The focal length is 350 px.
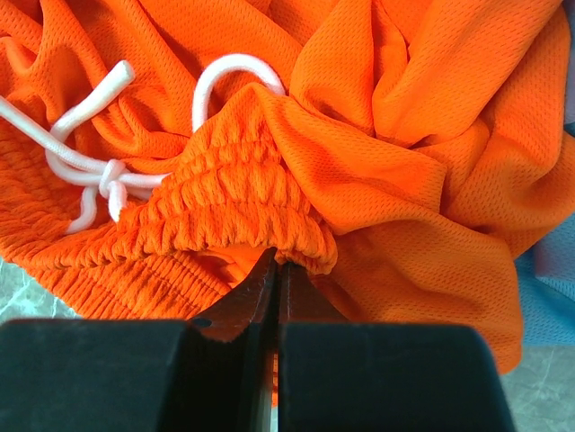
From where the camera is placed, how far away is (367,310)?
13.7 cm

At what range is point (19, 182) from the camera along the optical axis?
0.137 meters

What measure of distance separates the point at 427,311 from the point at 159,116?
0.418 ft

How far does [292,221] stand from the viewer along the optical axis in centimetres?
11.3

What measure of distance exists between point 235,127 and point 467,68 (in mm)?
77

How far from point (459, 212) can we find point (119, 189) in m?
0.128

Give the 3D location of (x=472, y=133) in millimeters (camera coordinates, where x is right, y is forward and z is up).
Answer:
(60, 118, 27)

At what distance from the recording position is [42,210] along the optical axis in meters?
0.138

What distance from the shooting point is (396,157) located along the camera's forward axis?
0.113 metres

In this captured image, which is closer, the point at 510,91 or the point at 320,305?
the point at 320,305

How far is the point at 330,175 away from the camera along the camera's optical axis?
11.8 cm

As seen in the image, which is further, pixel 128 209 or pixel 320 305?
pixel 128 209

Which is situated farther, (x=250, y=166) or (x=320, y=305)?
(x=250, y=166)

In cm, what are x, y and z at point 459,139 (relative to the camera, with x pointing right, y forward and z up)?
(5.6, 11.8, 2.5)

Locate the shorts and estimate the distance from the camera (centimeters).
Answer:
(376, 153), 11.3 centimeters

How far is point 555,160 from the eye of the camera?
113 millimetres

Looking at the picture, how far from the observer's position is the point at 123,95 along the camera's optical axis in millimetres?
134

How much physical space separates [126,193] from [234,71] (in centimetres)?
6.5
